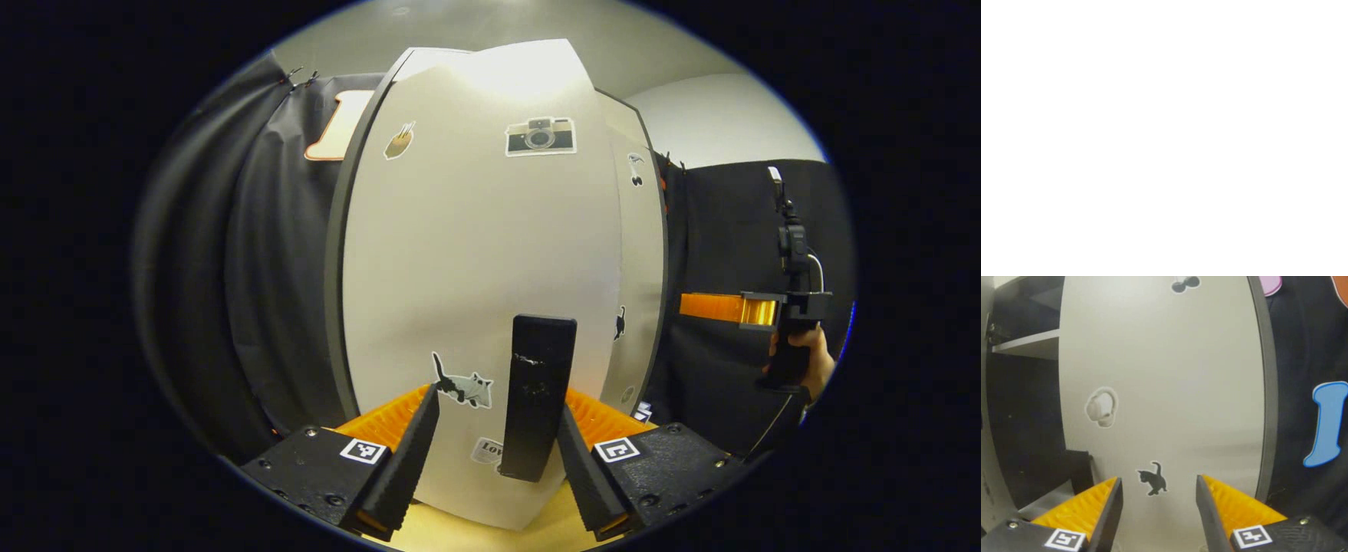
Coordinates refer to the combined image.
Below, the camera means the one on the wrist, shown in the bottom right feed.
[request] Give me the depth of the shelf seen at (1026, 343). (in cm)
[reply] around 32.9 cm
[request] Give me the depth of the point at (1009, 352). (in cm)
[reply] around 36.7 cm
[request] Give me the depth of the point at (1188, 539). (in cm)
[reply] around 27.5 cm
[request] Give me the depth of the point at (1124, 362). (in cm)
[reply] around 23.5 cm
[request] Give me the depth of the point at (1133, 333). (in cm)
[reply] around 22.8 cm
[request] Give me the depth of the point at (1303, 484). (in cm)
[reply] around 55.4 cm
